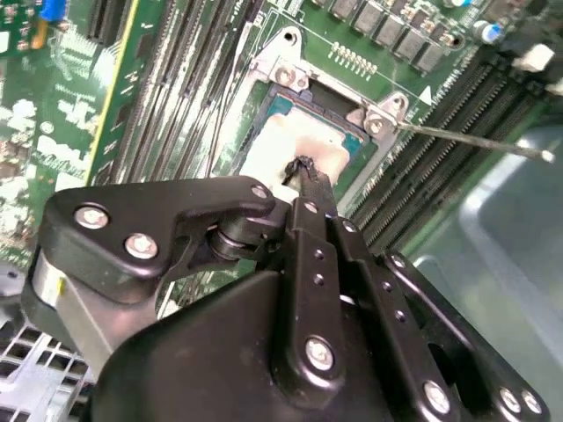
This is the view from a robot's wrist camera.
1. Which is the more faraway one, point <309, 39> or point <471, 374>?
Point <309, 39>.
2. What's the camera's distance to the cpu at pixel <271, 148>?
The cpu at pixel <271, 148> sits about 16.3 cm away.
3. Find the depth of point <13, 126>.
I'd say 16.5 cm.
4. Estimate the true distance between point <522, 116> and the cpu at pixel <271, 148>.
Just about 11.9 cm.
5. Would you say point <544, 296> sits under 10 cm away from the camera? Reply YES or NO.
NO
6. Based on this photo, what's the distance between point <471, 374> and point <297, 119>?
Just about 11.4 cm.
7. For this image, determine the depth of point <546, 143>.
I'd estimate 16.1 cm.
